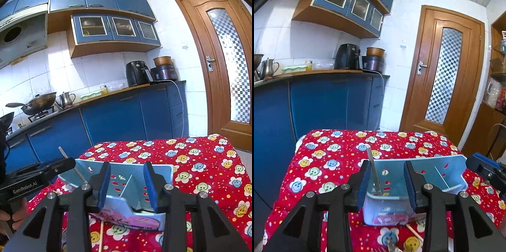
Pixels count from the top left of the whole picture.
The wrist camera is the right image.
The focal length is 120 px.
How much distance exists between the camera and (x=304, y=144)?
1.027 ft

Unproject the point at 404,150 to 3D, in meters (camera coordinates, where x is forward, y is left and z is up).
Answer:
(0.367, -0.076, -0.077)

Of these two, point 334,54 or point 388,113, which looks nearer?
point 334,54

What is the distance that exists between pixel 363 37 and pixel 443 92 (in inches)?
51.34

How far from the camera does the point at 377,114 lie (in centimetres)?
154.8

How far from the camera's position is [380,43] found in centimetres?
132.6

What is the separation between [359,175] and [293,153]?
2.144 ft

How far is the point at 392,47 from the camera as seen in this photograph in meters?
1.30

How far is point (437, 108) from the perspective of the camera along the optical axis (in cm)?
135.6

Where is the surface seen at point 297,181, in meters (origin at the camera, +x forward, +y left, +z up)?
(0.196, 0.182, -0.115)

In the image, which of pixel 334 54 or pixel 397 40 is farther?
pixel 397 40

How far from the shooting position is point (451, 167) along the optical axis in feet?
0.65

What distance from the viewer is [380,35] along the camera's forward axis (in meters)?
1.28

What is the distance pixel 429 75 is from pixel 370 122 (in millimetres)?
916

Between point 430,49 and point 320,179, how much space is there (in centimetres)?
155.4

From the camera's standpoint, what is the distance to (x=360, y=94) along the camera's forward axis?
41.02 inches

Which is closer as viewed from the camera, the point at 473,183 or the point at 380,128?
the point at 473,183
